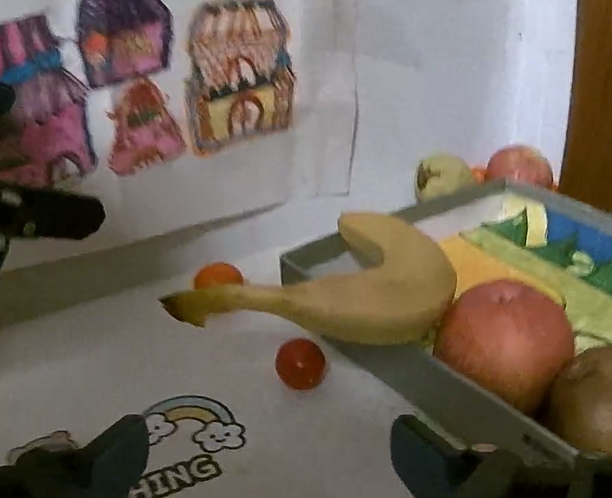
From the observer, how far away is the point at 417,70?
0.416 m

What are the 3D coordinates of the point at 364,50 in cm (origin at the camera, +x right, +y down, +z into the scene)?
(4.7, -15.6, 37.9)

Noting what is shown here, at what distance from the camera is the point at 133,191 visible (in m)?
0.306

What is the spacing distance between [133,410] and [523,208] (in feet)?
1.177

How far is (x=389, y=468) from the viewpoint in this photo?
0.670 ft

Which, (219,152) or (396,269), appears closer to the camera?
(396,269)

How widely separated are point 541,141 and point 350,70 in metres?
0.245

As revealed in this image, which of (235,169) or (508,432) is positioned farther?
(235,169)

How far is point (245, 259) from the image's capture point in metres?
0.373

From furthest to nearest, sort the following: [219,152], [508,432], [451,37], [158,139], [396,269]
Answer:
[451,37]
[219,152]
[158,139]
[396,269]
[508,432]

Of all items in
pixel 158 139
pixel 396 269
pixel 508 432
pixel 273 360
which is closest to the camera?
pixel 508 432

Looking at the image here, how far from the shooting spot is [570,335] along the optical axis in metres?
0.202

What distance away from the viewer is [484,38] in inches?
17.61

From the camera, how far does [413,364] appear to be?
0.224m

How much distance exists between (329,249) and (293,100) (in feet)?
0.372

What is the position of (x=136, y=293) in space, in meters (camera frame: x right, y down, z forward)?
(-0.114, 0.029, 0.330)

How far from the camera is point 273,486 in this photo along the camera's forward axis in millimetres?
195

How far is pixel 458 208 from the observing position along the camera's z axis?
404 millimetres

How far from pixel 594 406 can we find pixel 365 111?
300 millimetres

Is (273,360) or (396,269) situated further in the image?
(273,360)

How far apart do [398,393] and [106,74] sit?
0.241m

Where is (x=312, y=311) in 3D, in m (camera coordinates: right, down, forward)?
(0.002, 0.023, 0.191)

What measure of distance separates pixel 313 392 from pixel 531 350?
0.110 m
